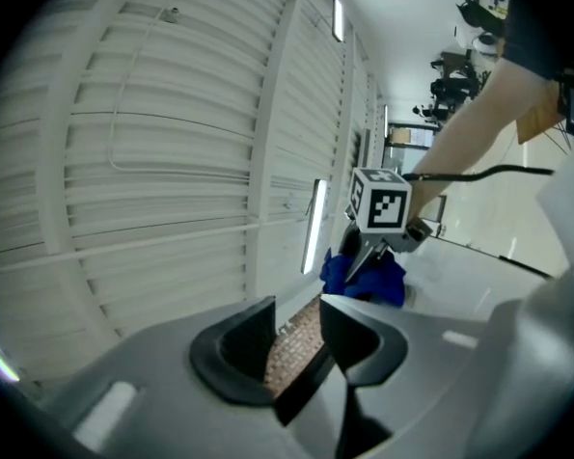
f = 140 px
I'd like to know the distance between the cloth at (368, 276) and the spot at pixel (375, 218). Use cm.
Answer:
10.1 cm
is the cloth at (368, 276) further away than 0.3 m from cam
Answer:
No
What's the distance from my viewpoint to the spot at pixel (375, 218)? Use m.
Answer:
0.169 m
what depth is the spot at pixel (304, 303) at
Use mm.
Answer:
2113 mm
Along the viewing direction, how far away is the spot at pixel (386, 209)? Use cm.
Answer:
16.0 cm
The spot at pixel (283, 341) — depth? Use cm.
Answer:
147.6 cm
